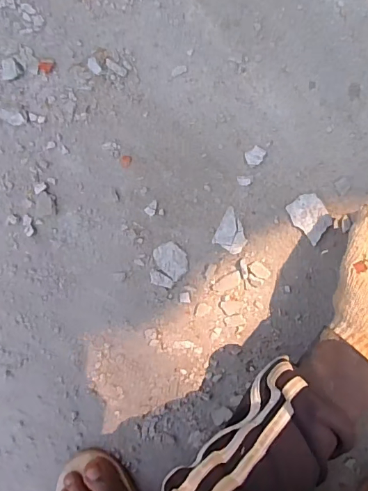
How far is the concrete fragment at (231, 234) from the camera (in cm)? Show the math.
Edge pixels: (234, 209), (213, 243)
Physical span ≈ 4.1 cm
Span in pixels = √((234 − 213)² + (243 − 209)²) = 40 px
Focal length ≈ 430 px
Depth = focal length × physical span ÷ span in pixels = 430 × 4.1 ÷ 40 = 44.1 cm
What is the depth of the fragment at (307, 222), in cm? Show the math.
Edge pixels: (287, 205), (320, 239)
Physical span ≈ 4.8 cm
Span in pixels = √((320 − 287)² + (239 − 205)²) = 47 px
Depth = focal length × physical span ÷ span in pixels = 430 × 4.8 ÷ 47 = 43.9 cm
